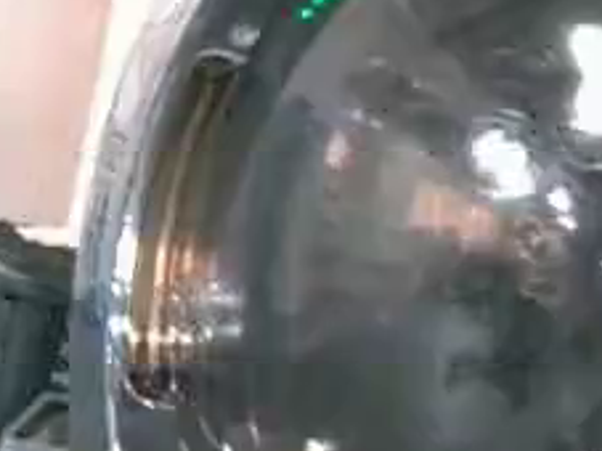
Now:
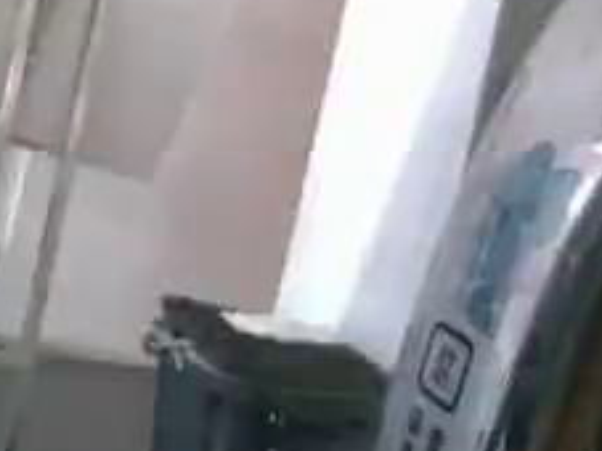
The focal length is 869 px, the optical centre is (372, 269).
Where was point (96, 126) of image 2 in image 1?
out of view
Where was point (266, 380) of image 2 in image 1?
[55, 278]
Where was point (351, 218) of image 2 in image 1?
hidden
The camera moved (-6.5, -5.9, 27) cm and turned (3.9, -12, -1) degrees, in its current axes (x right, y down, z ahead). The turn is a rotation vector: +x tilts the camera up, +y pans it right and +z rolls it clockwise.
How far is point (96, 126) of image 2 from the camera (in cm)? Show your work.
In image 1: out of view, so can't triangulate
Depth ≈ 155.1 cm
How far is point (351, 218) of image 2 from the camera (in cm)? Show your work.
In image 1: hidden, so can't triangulate
Depth ≈ 186.2 cm
